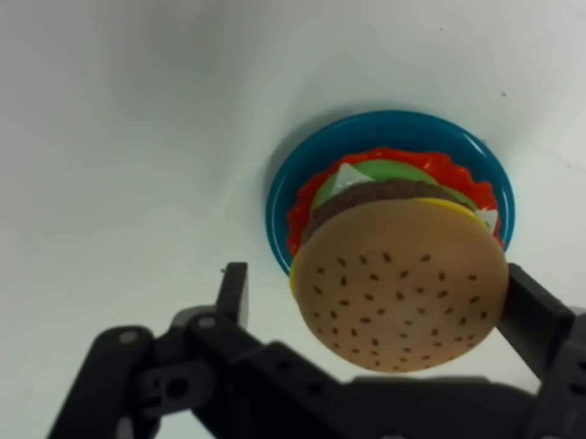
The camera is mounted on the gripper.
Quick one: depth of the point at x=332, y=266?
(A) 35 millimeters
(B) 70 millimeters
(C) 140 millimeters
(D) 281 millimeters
C

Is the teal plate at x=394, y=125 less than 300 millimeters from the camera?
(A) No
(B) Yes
B

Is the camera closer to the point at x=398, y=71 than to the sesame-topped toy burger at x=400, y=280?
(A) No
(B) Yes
A

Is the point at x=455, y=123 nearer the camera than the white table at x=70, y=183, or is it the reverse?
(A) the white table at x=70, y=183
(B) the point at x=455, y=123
B

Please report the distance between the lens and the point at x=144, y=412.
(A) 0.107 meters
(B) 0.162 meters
A

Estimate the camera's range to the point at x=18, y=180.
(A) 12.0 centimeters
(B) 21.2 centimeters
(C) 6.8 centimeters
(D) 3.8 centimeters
B

